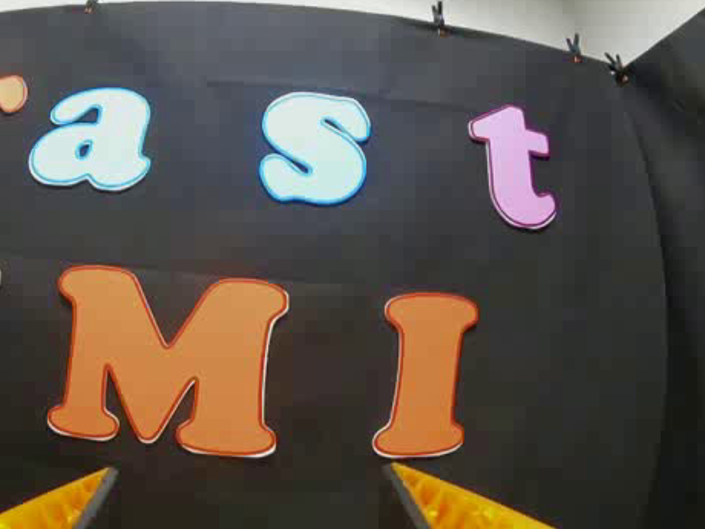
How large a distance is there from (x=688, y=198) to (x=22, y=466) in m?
1.51

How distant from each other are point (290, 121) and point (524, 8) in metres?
1.47

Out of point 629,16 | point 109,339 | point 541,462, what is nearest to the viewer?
point 109,339

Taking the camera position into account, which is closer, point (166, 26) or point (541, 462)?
point (541, 462)

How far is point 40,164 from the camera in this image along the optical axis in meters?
0.79

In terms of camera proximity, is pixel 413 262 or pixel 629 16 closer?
pixel 413 262

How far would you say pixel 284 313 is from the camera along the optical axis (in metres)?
0.80

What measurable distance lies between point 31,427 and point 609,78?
1.61 meters

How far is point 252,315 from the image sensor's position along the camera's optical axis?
30.98 inches

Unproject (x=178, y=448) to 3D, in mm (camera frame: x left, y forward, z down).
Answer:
(261, 704, 333)

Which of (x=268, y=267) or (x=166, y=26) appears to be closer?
(x=268, y=267)

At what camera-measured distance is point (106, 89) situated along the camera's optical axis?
2.843 feet

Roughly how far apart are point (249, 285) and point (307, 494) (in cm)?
40.1

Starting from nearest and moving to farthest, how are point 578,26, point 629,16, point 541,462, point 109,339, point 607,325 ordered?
point 109,339, point 541,462, point 607,325, point 629,16, point 578,26

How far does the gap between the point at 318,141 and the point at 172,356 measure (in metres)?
0.51

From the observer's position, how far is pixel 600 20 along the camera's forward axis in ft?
5.77

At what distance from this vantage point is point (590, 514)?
818 mm

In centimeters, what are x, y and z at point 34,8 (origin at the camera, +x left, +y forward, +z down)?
(75.3, 91.5, -75.1)

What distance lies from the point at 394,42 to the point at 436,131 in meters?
0.28

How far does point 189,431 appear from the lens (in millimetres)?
715

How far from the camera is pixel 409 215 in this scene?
90.3 centimetres

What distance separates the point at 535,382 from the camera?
86.6cm

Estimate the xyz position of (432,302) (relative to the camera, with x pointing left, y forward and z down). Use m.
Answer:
(-0.141, 0.863, 0.075)
